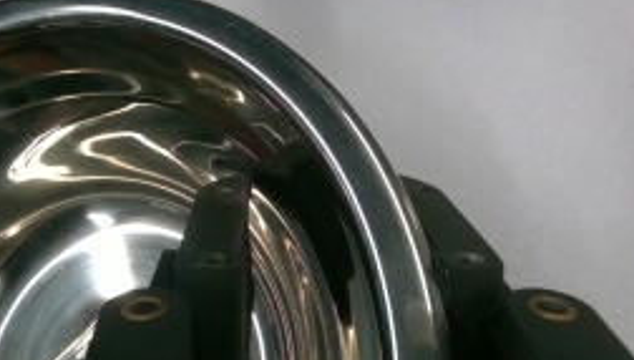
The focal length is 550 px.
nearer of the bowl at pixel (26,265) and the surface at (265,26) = bowl at pixel (26,265)
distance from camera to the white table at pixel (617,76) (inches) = 4.9
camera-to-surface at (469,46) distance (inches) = 5.3
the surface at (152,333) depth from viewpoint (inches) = 2.4
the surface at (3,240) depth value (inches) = 4.5
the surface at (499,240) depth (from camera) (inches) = 4.6
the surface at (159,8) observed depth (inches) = 3.3
